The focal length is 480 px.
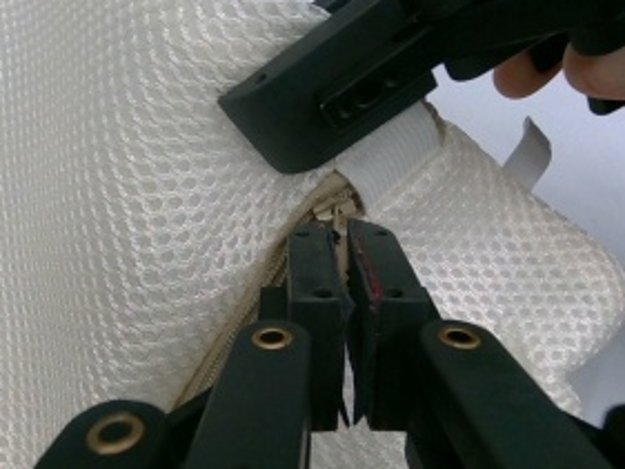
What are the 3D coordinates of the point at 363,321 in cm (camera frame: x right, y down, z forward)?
(0.9, 1.5, 8.3)

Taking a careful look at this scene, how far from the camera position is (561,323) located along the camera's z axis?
138 millimetres

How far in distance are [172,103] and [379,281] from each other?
86 millimetres

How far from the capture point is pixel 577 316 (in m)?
0.138

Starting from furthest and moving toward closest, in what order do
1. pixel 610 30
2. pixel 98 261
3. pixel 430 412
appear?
pixel 98 261
pixel 610 30
pixel 430 412

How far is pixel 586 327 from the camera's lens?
0.138 meters

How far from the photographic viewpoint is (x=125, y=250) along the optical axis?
0.138 metres

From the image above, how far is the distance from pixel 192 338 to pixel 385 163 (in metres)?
0.076

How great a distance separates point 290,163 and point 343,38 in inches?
1.34

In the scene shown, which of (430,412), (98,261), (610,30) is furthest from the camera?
(98,261)

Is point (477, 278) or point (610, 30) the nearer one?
point (610, 30)

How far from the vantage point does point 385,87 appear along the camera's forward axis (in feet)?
0.400

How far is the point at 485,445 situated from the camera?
5.1 centimetres

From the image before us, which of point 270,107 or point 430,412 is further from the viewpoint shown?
point 270,107

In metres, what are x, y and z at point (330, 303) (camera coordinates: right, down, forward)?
(0.003, 0.011, 0.077)

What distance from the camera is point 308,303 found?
77 millimetres

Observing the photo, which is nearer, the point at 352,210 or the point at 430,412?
the point at 430,412

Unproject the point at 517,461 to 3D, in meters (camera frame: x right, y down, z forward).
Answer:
(0.020, 0.022, 0.048)

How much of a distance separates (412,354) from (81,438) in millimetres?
46

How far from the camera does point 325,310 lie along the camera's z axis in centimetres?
7.7

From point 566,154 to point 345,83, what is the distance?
0.201 m

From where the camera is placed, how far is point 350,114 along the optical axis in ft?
0.408

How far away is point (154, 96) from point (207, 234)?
1.66 inches
